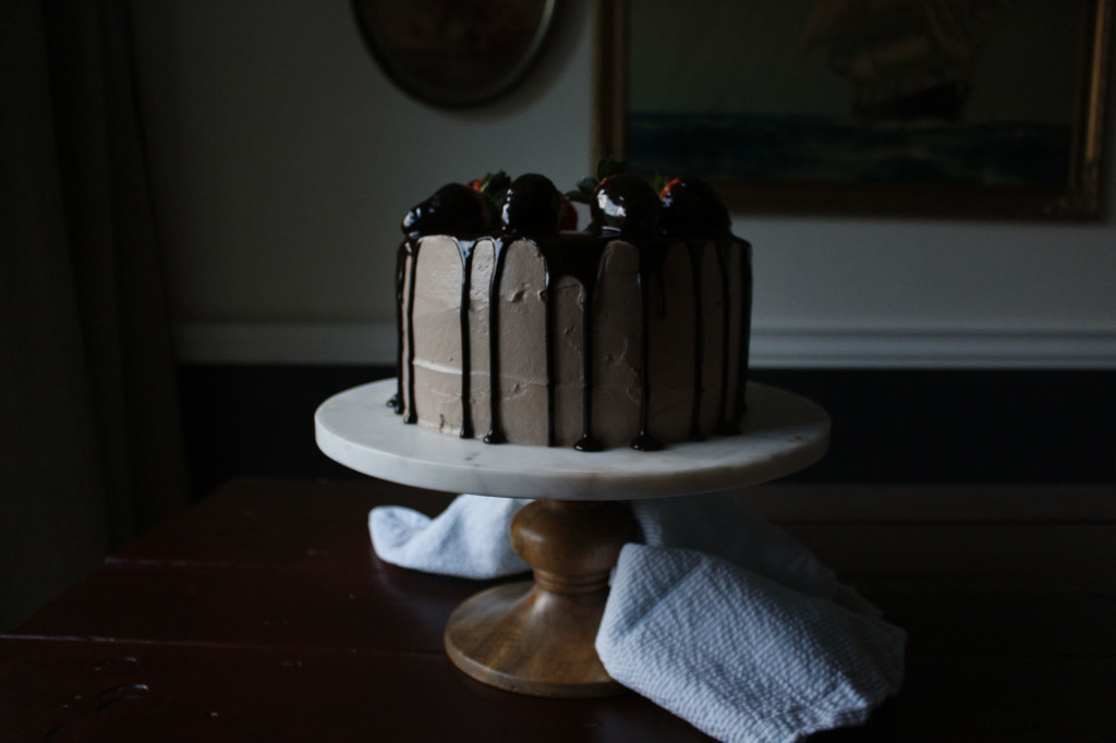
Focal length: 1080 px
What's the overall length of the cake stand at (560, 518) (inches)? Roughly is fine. 11 inches
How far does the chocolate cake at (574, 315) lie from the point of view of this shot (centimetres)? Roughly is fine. 61 centimetres
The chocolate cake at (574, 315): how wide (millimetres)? 203 millimetres
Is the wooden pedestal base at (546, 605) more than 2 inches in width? yep
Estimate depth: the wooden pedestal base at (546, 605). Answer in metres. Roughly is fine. 0.68 metres
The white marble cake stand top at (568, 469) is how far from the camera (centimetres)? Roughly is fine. 57 centimetres
